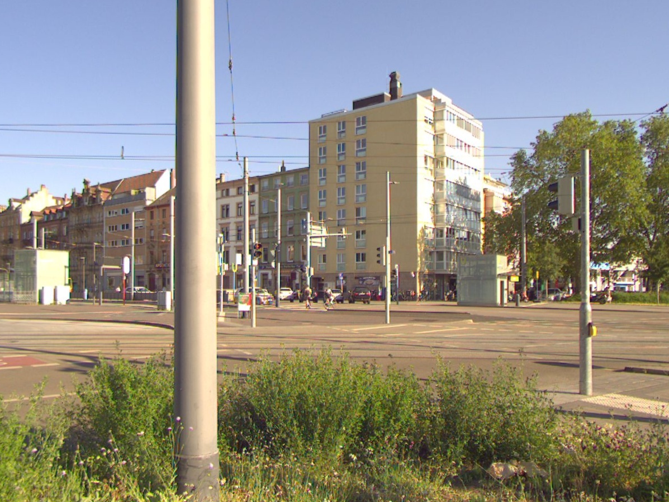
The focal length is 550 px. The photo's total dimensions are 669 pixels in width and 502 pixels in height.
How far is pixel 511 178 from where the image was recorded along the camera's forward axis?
228 ft

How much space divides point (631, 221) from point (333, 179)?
33.0 metres

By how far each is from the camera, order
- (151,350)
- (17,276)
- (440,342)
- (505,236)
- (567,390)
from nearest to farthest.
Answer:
(151,350)
(567,390)
(440,342)
(17,276)
(505,236)

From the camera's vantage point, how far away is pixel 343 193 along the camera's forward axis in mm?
70362

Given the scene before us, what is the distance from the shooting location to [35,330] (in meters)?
16.8

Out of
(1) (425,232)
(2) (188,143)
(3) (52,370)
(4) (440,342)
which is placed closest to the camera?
(2) (188,143)

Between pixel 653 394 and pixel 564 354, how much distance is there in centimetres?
429

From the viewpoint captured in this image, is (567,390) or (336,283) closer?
(567,390)

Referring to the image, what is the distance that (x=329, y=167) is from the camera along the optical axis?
71.6 metres

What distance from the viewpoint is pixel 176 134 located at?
3520 millimetres

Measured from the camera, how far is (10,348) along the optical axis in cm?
1176

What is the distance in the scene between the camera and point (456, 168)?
71.9 metres

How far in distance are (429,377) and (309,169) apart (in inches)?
2578

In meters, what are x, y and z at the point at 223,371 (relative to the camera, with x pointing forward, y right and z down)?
(9.53, -1.97, 2.05)

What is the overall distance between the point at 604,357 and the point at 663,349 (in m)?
2.57

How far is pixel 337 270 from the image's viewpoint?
61.9 meters

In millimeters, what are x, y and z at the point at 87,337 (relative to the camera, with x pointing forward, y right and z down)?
(14468, -6818, 2284)

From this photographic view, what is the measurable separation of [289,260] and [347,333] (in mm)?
58409

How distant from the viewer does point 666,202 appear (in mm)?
70032

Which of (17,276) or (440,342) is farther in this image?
(17,276)

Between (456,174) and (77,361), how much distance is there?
215ft

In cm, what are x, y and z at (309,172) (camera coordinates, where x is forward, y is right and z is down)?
(7346, -346, -997)

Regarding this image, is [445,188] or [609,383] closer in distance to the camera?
[609,383]
